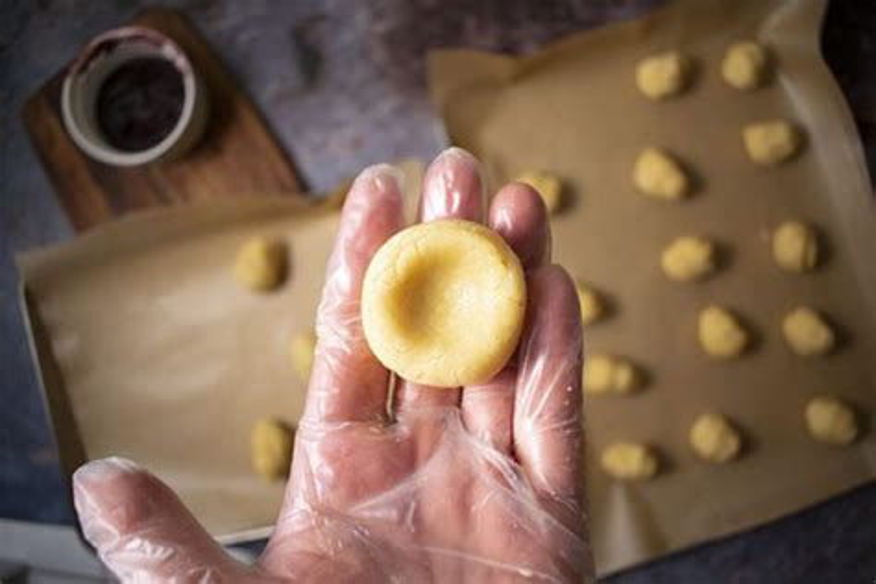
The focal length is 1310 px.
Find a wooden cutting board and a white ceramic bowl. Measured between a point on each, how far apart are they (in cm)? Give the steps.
Wooden cutting board: at (169, 182), depth ≈ 73.9 cm
White ceramic bowl: at (106, 65), depth ≈ 72.6 cm
Difference across the image ≈ 7.1 cm
Depth difference = 73.9 − 72.6 = 1.3 cm
Total distance = √(difference across the image² + depth difference²) = √(7.1² + 1.3²) = 7.2 cm
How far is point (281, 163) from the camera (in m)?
0.736
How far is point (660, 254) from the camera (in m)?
0.713
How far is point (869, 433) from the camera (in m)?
0.695
